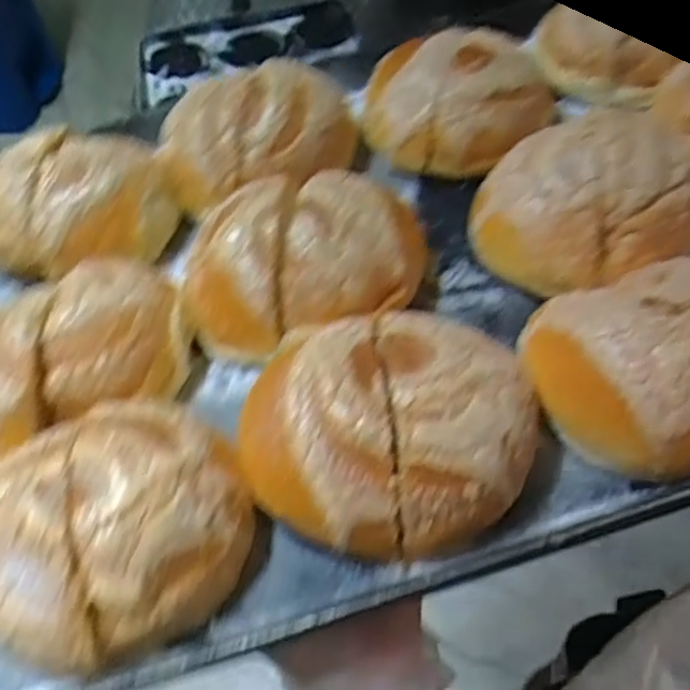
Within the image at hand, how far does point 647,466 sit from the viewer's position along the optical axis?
32.5cm

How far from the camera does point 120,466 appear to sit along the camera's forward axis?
30.8 centimetres

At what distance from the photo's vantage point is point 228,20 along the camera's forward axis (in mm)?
1459

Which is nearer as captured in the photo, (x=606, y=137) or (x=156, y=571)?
(x=156, y=571)

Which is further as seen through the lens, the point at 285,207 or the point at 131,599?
the point at 285,207

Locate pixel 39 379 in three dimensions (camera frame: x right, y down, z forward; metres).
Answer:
(-0.160, 0.018, 0.364)

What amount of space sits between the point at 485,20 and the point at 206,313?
0.283 meters

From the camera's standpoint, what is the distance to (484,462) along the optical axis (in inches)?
12.16

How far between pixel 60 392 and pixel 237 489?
0.110 m

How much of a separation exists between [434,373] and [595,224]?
5.41 inches

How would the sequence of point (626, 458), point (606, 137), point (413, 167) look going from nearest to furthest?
point (626, 458)
point (606, 137)
point (413, 167)

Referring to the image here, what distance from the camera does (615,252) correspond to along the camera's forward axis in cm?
38.9

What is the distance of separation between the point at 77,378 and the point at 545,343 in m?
0.240

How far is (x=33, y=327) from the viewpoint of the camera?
0.374 metres

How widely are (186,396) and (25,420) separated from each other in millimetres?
92

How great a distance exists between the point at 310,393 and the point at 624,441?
149 millimetres

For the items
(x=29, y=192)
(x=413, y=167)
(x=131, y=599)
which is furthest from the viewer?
(x=413, y=167)

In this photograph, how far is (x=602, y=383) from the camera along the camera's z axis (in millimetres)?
325

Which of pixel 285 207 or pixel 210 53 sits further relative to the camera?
pixel 210 53

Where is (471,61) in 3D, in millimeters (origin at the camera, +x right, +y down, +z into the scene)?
(86, -193, 474)

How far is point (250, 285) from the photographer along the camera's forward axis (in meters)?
0.383

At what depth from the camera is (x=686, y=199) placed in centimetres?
38.7

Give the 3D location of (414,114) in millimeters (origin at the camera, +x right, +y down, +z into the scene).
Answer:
(46, -154, 466)
